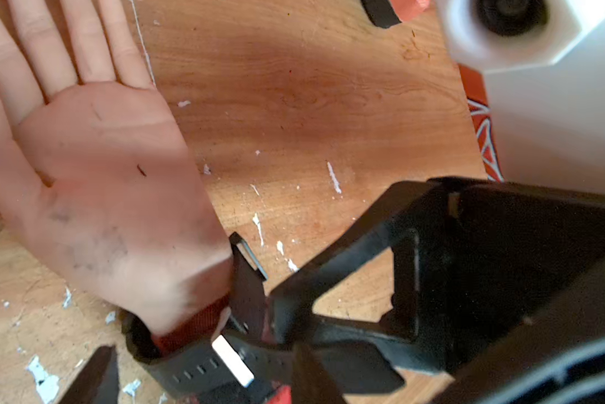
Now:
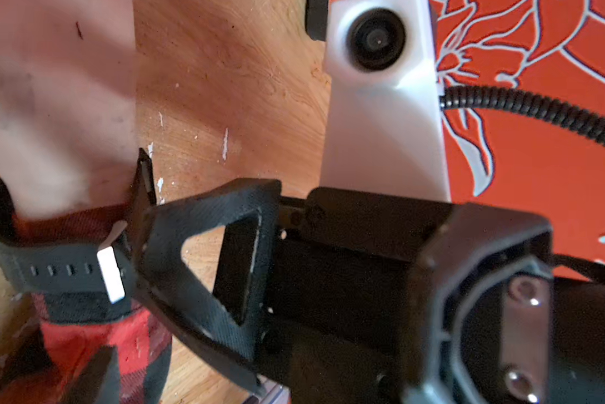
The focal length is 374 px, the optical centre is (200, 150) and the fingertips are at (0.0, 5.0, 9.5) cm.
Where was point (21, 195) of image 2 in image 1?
[148, 317]
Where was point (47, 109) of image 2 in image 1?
[137, 245]
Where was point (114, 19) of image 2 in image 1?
[165, 143]
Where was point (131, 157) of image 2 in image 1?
[224, 247]
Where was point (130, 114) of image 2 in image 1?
[208, 210]
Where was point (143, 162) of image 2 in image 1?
[239, 244]
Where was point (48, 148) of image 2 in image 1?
[150, 273]
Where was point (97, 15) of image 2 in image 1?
[150, 149]
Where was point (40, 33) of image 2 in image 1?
[112, 190]
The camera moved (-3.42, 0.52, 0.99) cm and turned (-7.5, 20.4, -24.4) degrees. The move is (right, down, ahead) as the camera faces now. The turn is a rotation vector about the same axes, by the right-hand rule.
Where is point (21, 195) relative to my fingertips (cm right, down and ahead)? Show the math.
Same point in image 1: (148, 317)
Lens distortion: small
Without the rotation = (148, 317) rotated by (7.5, -20.4, 24.4) degrees = (-56, 213)
Shift in x = -56 - 21 = -77 px
Pixels from centre = -56 - 200 = -256 px
Depth = (focal length * move right - pixels from centre * move ahead) / shift = (374 * (-3.42) - (-256) * 0.99) / (-77) = (-1279.08 - (-253.44)) / (-77) = -1025.64 / (-77) = 13.3 cm
Right of the camera = (x - centre x) * depth / focal length = (21 - 200) * 13.3 / 374 = -6.4 cm
Down from the camera = (y - centre y) * depth / focal length = (195 - 150) * 13.3 / 374 = 1.6 cm
Offset = (right, down, depth) - fingertips = (-6.4, 1.6, 13.3) - (0.0, 5.0, 9.5) = (-6.4, -3.4, 3.8) cm
Between the fingers? no
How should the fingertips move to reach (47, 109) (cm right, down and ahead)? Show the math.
Same point in image 1: (137, 245)
Lens distortion: small
Without the rotation = (137, 245) rotated by (7.5, -20.4, 24.4) degrees = (-38, 136)
Shift in x = -38 - 47 = -85 px
Pixels from centre = -38 - 200 = -238 px
Depth = (focal length * move right - pixels from centre * move ahead) / shift = (374 * (-3.42) - (-238) * 0.99) / (-85) = (-1279.08 - (-235.62)) / (-85) = -1043.46 / (-85) = 12.3 cm
Right of the camera = (x - centre x) * depth / focal length = (47 - 200) * 12.3 / 374 = -5.0 cm
Down from the camera = (y - centre y) * depth / focal length = (109 - 150) * 12.3 / 374 = -1.3 cm
Offset = (right, down, depth) - fingertips = (-5.0, -1.3, 12.3) - (0.0, 5.0, 9.5) = (-5.0, -6.3, 2.8) cm
Between the fingers? no
